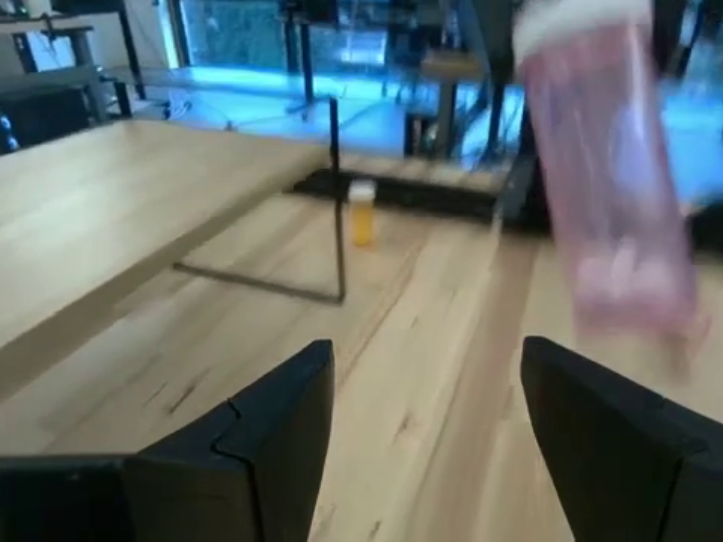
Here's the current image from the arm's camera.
Relative to the hand, does the white cap at x=553, y=24 fall on the left or right? Tell me briefly.
=> Right.
Exercise: find the lateral displacement from the fingertips to the white-capped translucent pink bottle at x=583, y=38. Tell me briefly.
=> Should be 26mm to the right.
